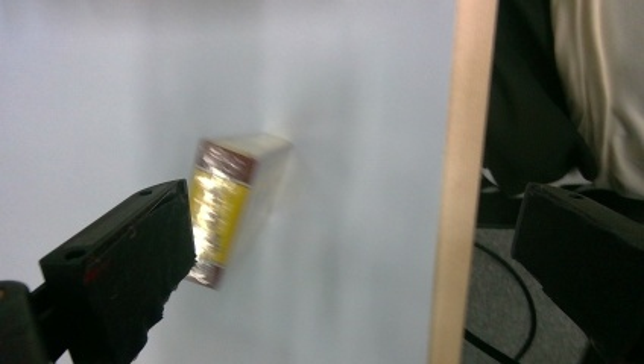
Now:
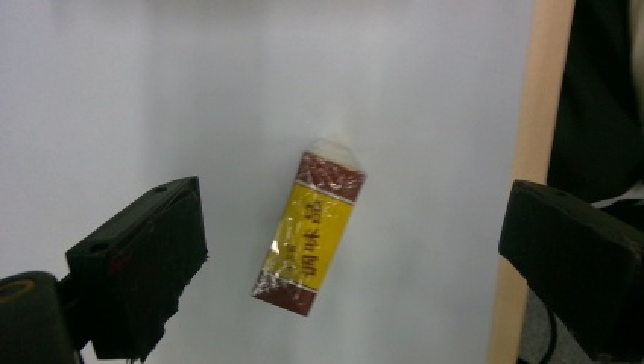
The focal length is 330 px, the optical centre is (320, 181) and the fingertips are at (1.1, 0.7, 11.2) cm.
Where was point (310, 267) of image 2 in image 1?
[216, 245]
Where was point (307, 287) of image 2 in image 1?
[215, 262]
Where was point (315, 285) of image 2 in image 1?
[220, 261]
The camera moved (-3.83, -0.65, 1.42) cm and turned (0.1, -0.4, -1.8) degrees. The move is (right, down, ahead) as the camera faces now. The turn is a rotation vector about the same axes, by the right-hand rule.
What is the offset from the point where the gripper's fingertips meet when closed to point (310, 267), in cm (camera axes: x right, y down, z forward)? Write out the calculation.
In image 1: (216, 245)
Lens distortion: small
Without the rotation = (216, 245) rotated by (-0.1, 0.4, 1.8) degrees = (217, 242)
Shift in x = 217 - 310 = -93 px
Pixels from centre = 217 - 320 = -103 px
Depth = (focal length × move right - pixels from centre × move ahead) / shift = (330 × (-3.83) - (-103) × 1.42) / (-93) = (-1263.9 - (-146.26)) / (-93) = -1117.64 / (-93) = 12.0 cm
Right of the camera = (x - centre x) × depth / focal length = (310 - 320) × 12.0 / 330 = -0.4 cm
Down from the camera = (y - centre y) × depth / focal length = (267 - 181) × 12.0 / 330 = 3.1 cm
From the fingertips = (right, down, depth) - fingertips = (-0.4, 3.1, 12.0) - (1.1, 0.7, 11.2) = (-1.5, 2.4, 0.8) cm
Between the fingers? no
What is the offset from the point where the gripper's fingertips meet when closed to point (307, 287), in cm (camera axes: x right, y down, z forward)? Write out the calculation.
In image 1: (215, 262)
Lens distortion: small
Without the rotation = (215, 262) rotated by (-0.1, 0.4, 1.8) degrees = (215, 259)
Shift in x = 215 - 307 = -92 px
Pixels from centre = 215 - 320 = -105 px
Depth = (focal length × move right - pixels from centre × move ahead) / shift = (330 × (-3.83) - (-105) × 1.42) / (-92) = (-1263.9 - (-149.1)) / (-92) = -1114.8 / (-92) = 12.1 cm
Right of the camera = (x - centre x) × depth / focal length = (307 - 320) × 12.1 / 330 = -0.5 cm
Down from the camera = (y - centre y) × depth / focal length = (287 - 181) × 12.1 / 330 = 3.9 cm
From the fingertips = (right, down, depth) - fingertips = (-0.5, 3.9, 12.1) - (1.1, 0.7, 11.2) = (-1.6, 3.2, 0.9) cm
Between the fingers? no
